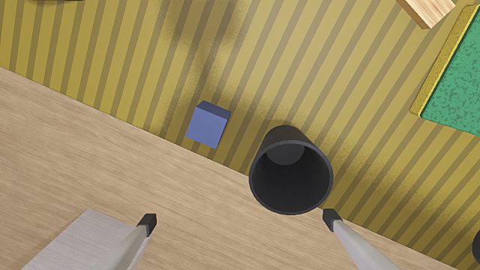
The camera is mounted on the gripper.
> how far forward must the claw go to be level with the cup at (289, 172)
5.0 in.
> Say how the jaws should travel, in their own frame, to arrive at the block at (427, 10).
6.6 in to the right, 5.8 in up, 3.7 in forward.
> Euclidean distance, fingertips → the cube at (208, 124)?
4.9 in.
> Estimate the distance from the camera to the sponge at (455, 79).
9.5 in.
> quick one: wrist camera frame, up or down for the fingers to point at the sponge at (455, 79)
Up.
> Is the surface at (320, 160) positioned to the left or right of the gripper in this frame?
Right.
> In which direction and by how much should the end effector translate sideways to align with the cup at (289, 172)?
2.2 in to the right.
